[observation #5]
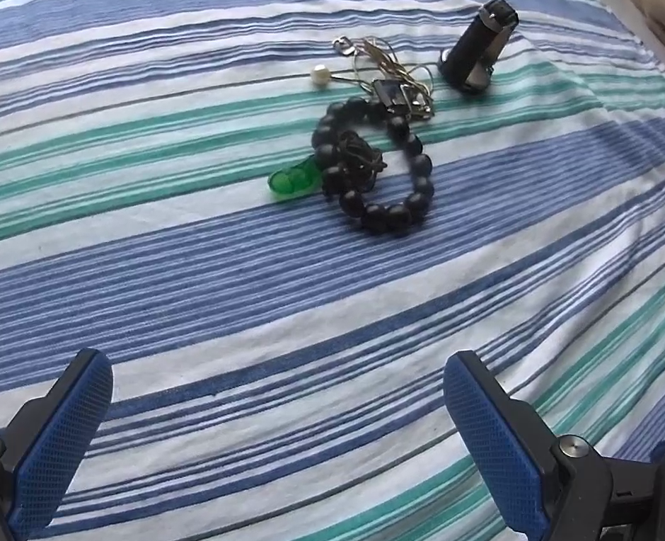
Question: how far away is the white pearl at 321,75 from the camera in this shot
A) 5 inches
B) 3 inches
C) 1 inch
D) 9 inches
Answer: D

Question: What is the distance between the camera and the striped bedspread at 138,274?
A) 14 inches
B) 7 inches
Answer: B

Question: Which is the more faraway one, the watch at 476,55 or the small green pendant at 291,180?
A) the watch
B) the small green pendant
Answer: A

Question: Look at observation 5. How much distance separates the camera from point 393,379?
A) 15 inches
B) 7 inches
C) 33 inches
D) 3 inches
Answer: B

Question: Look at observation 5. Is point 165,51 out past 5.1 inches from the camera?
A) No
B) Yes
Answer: B

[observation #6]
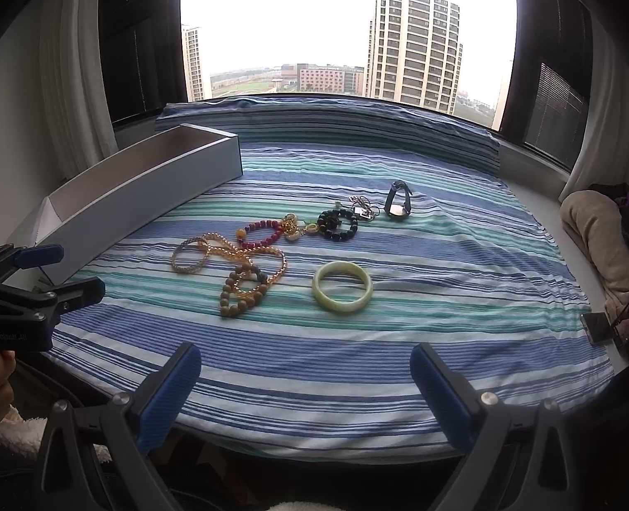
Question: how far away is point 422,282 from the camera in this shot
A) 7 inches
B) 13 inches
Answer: B

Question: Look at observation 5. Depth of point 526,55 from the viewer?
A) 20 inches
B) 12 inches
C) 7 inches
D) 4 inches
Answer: B

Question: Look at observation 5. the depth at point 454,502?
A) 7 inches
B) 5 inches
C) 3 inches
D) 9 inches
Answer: A

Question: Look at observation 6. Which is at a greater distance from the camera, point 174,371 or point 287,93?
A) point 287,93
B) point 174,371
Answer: A

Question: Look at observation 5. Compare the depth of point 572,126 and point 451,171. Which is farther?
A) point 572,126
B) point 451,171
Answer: A

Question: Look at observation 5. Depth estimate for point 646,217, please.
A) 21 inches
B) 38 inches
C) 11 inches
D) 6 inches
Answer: C

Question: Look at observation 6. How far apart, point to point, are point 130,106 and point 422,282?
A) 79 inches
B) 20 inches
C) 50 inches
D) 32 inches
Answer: C

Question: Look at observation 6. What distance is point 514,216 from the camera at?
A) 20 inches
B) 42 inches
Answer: A

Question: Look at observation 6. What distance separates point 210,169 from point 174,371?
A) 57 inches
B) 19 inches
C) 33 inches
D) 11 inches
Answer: B

